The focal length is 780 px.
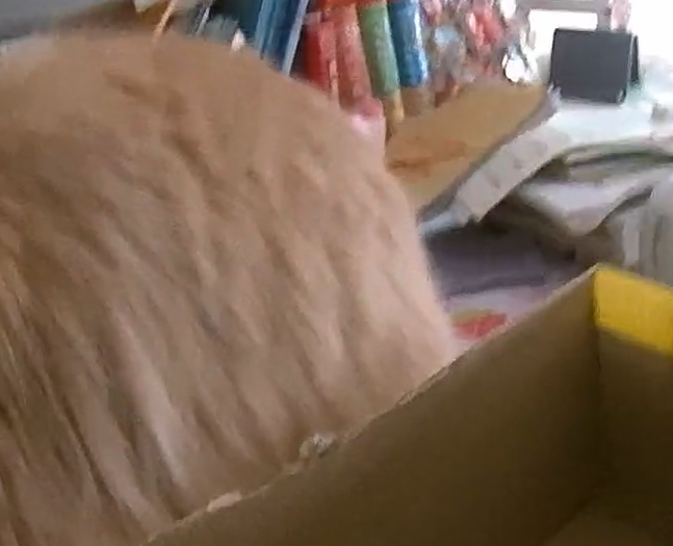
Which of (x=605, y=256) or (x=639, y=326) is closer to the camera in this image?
(x=639, y=326)

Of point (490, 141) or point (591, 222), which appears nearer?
point (591, 222)

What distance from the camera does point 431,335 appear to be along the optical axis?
0.962 ft

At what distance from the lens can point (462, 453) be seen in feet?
0.863

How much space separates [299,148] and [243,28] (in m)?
0.399

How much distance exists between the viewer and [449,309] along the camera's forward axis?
534 millimetres

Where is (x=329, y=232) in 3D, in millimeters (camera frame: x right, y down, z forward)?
(-3, -15, 278)

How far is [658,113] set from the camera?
1.950ft

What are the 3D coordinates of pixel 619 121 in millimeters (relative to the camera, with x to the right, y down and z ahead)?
(220, -129, 588)

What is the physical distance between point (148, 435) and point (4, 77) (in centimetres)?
13.0

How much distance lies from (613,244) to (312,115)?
0.288 metres

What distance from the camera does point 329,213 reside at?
281mm

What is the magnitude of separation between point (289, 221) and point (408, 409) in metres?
0.077

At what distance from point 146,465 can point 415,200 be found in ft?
1.313

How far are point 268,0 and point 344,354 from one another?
47.1 centimetres

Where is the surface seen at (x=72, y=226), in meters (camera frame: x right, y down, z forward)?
(-0.079, -0.017, 0.227)

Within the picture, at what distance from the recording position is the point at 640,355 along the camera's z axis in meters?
0.286

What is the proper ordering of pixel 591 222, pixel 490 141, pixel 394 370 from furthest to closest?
pixel 490 141, pixel 591 222, pixel 394 370

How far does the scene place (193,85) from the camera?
0.883 ft

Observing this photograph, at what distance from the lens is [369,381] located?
26.6 centimetres

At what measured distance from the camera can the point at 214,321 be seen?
0.792 ft

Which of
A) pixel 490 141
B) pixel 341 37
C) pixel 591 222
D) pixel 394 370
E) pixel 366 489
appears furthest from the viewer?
pixel 341 37

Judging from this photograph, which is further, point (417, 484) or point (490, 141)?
point (490, 141)
